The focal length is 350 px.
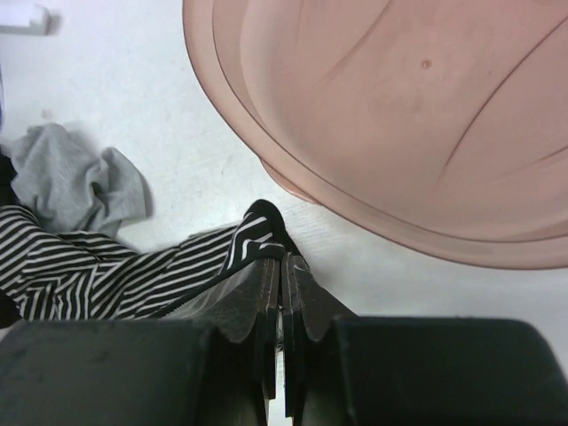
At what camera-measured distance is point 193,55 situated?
282mm

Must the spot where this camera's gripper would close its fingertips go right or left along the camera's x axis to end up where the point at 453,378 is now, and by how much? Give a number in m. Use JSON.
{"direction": "right", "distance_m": 0.018}

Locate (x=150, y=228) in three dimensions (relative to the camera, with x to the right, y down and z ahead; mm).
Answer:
(-152, 19, 401)

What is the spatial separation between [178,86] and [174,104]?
0.89 inches

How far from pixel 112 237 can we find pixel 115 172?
0.076 meters

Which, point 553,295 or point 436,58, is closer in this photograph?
point 553,295

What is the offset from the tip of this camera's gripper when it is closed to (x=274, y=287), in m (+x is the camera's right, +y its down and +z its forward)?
(0.001, 0.004, -0.044)

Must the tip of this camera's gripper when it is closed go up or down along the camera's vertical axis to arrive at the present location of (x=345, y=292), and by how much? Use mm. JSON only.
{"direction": "down", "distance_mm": 60}

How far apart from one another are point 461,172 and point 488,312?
0.130m

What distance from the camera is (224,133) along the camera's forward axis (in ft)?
1.296

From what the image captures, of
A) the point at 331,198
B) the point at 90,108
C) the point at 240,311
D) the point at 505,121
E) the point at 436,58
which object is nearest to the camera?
the point at 240,311

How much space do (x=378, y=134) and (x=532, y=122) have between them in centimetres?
13.7

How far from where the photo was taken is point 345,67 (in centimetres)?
36.7

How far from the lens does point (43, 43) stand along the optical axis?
1.571 feet

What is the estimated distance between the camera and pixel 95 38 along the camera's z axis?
458mm

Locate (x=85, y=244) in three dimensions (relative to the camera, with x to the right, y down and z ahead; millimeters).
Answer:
(-222, 37, 391)

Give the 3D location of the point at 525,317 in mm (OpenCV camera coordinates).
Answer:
(214, 93, 303)

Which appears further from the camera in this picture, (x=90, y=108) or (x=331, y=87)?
(x=90, y=108)

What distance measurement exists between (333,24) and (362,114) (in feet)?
0.341

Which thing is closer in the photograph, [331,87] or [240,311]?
[240,311]

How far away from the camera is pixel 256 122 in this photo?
0.277 metres

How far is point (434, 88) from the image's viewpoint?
34.5 cm

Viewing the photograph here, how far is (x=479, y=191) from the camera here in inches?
12.54

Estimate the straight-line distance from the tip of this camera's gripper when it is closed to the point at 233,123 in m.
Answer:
0.153

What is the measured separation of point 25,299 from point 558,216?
19.83 inches

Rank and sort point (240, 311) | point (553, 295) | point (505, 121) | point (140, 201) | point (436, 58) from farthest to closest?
point (140, 201) > point (436, 58) > point (505, 121) > point (553, 295) > point (240, 311)

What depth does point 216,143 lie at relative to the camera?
39.6cm
